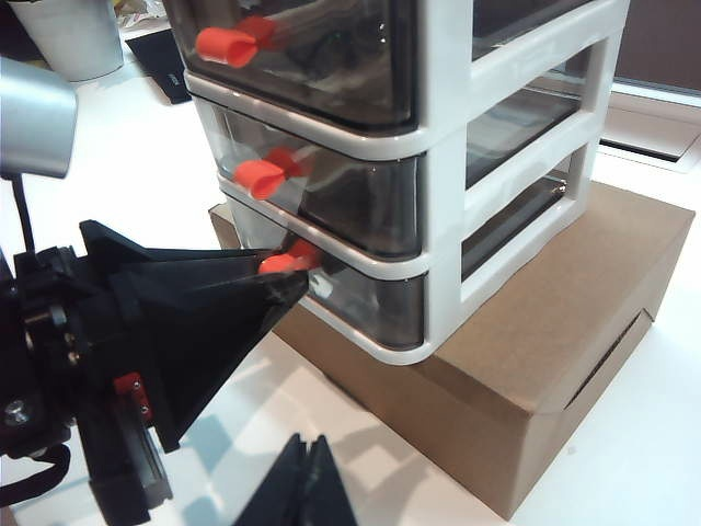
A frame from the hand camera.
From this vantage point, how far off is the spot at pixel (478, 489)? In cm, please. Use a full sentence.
The spot at pixel (478, 489) is at a depth of 25.0 centimeters.
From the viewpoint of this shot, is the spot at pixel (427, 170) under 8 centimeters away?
no
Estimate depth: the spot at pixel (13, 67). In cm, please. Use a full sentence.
In camera coordinates, the spot at pixel (13, 67) has a depth of 14.3 centimeters.
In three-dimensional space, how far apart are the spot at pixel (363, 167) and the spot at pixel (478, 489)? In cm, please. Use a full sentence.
Between the spot at pixel (363, 167) and the spot at pixel (478, 489), the distance is 17.7 centimeters.
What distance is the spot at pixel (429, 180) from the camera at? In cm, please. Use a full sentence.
The estimated depth of the spot at pixel (429, 180) from the camera is 16.2 centimeters.
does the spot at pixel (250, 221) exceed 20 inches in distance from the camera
no
